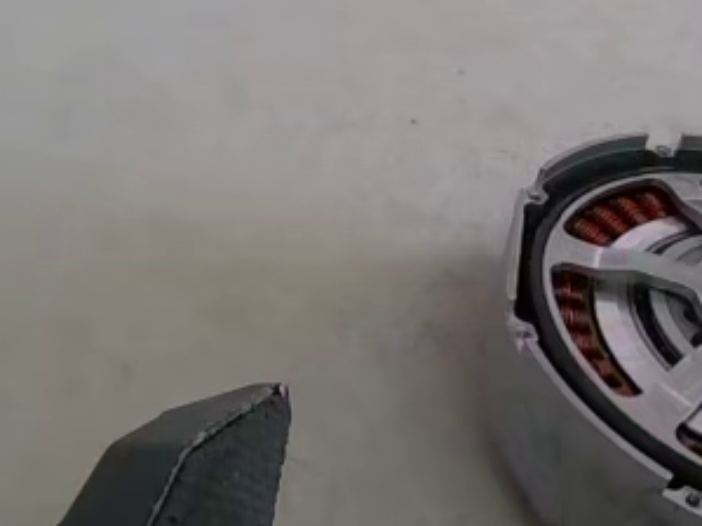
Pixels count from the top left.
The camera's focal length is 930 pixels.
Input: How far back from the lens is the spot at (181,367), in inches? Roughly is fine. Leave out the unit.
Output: 7
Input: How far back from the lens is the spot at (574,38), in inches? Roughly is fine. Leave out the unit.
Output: 11
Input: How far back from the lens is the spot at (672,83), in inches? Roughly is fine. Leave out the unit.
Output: 11
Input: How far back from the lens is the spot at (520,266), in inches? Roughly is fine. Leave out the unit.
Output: 7
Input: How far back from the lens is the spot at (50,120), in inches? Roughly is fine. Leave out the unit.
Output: 9
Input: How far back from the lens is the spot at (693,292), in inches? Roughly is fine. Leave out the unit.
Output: 6
